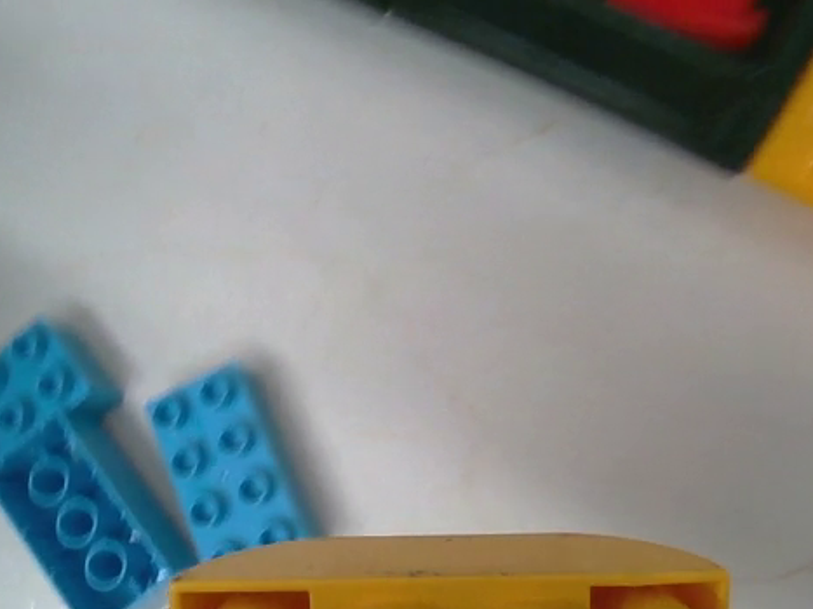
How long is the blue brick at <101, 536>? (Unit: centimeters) 5.9cm
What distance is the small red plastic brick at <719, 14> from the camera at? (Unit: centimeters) 19.7cm
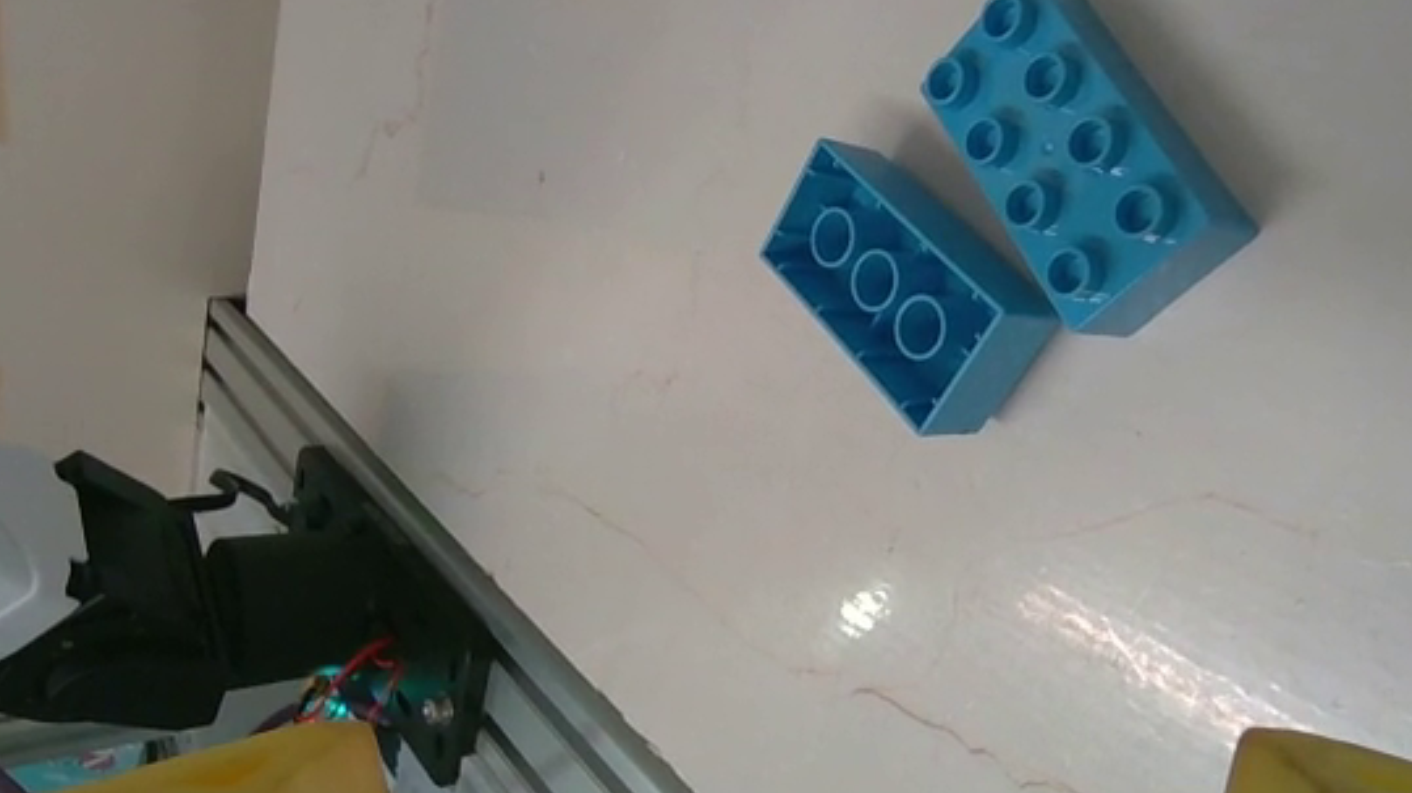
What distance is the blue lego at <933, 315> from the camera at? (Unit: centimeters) 21.1cm
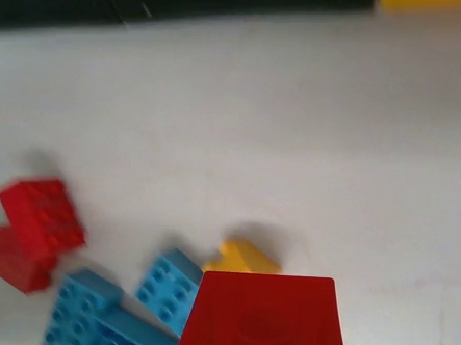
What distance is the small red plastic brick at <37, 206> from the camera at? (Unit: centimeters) 23.4cm
